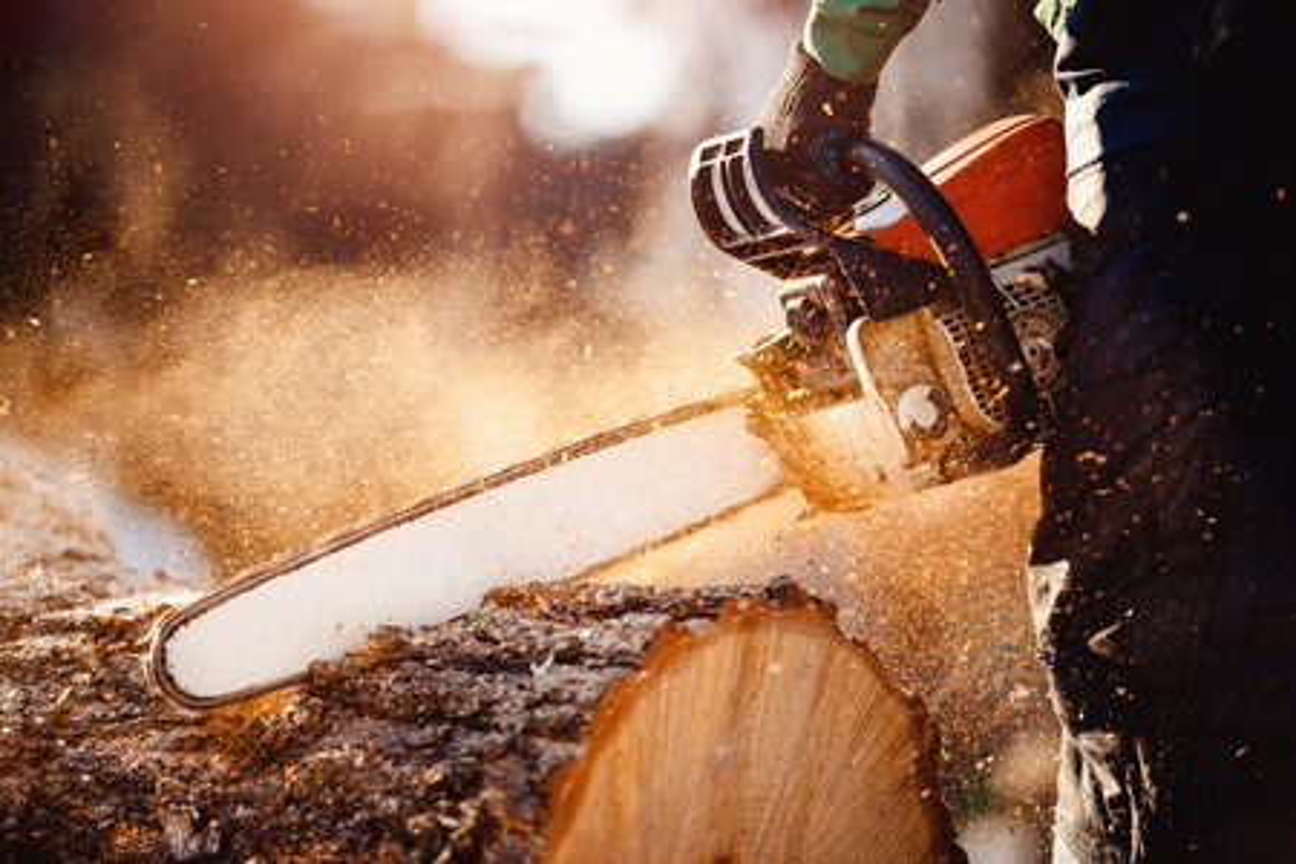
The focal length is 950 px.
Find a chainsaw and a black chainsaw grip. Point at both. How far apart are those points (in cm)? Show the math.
Chainsaw: pixel (807, 419), depth ≈ 58.3 cm
Black chainsaw grip: pixel (954, 263), depth ≈ 52.4 cm
Difference in the image plane ≈ 11.1 cm
Depth difference = 58.3 − 52.4 = 5.9 cm
Straight-line distance = √(difference in the image plane² + depth difference²) = √(11.1² + 5.9²) = 12.6 cm
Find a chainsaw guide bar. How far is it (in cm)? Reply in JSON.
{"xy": [468, 548], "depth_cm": 62.9}
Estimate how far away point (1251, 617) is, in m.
0.492
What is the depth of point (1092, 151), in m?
0.519
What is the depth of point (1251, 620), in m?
0.492
